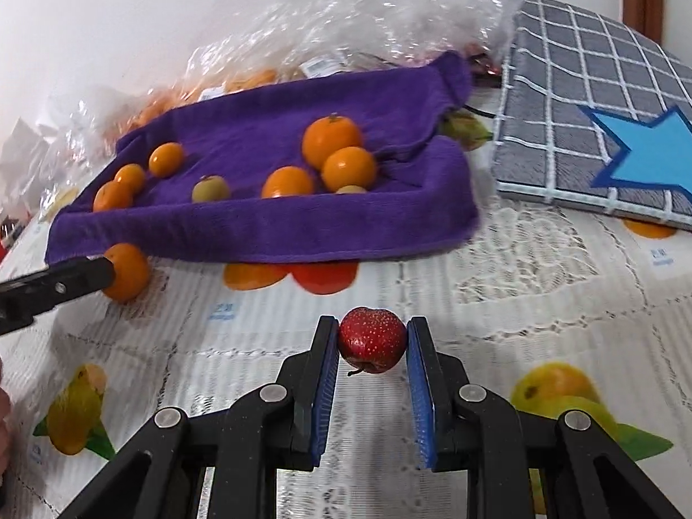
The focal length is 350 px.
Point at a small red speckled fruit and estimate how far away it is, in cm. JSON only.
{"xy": [372, 347], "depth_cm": 10.6}
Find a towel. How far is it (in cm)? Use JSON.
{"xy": [264, 221], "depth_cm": 17.9}
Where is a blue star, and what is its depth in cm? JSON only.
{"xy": [643, 137], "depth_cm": 19.6}
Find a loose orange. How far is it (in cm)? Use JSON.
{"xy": [127, 271], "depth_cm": 17.9}
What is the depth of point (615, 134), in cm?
20.4
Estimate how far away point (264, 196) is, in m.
0.20
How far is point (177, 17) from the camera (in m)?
0.41
